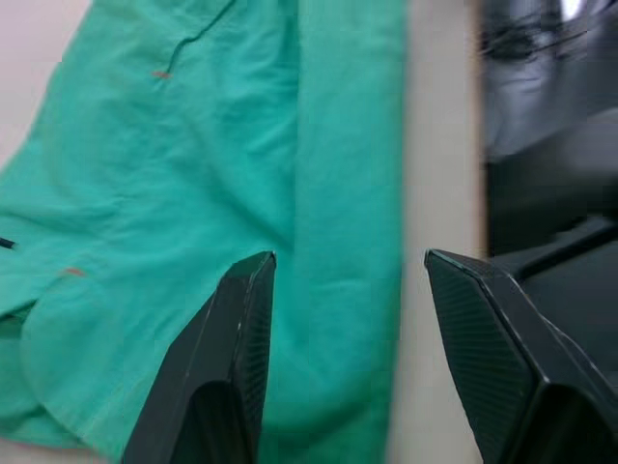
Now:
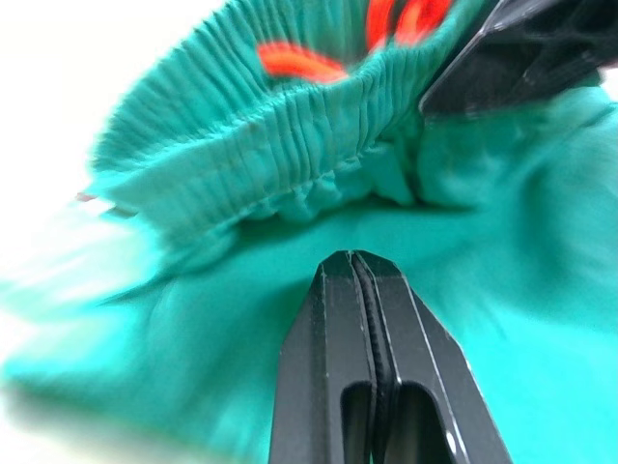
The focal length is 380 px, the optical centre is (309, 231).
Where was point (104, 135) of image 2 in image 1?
[65, 55]
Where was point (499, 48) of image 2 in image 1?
out of view
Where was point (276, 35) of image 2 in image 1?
out of view
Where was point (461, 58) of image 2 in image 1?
out of view
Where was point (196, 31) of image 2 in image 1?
out of view
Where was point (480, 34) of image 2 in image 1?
out of view
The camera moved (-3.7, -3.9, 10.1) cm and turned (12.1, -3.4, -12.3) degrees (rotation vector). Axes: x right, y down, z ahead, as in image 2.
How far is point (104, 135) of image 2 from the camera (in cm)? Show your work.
Match in image 1: (65, 55)
Lens distortion: small
With the camera's turn undone = (65, 55) rotated by (-12.1, 3.4, 12.3) degrees = (143, 109)
Shift in x = 143 − 104 = 39 px
Pixels from centre = 143 − 309 = -166 px
Depth = (focal length × move right − pixels from centre × move ahead) ÷ shift = (380 × (-3.7) − (-166) × 10.1) ÷ 39 = (-1406 − (-1676.6)) ÷ 39 = 270.6 ÷ 39 = 6.9 cm
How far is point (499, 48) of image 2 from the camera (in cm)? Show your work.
Match in image 1: out of view, so can't triangulate
Depth ≈ 8.2 cm
